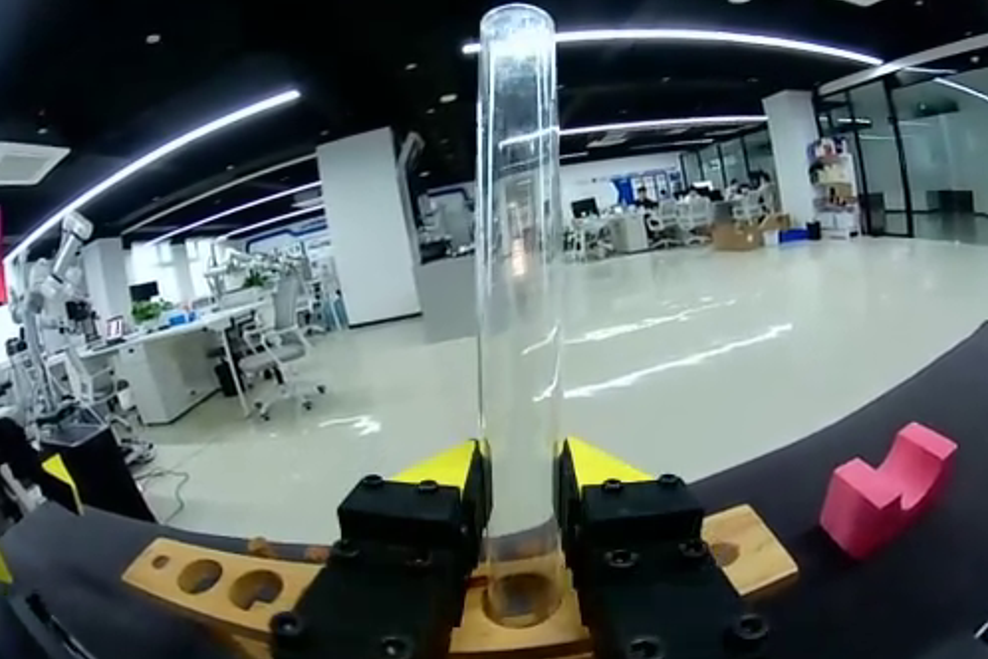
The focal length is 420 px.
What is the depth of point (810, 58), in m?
3.826
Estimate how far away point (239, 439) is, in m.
2.071
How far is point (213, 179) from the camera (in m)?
4.294
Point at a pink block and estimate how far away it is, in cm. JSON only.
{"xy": [848, 513], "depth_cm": 14.1}
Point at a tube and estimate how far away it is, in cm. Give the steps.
Location: (516, 131)
Opposite edges: (479, 315), (560, 315)
Size in pixels = 560 - 479 = 81 px
Real size ~ 1.9 cm
Depth = focal length * real size / size in pixels = 420 * 1.9 / 81 = 9.9 cm
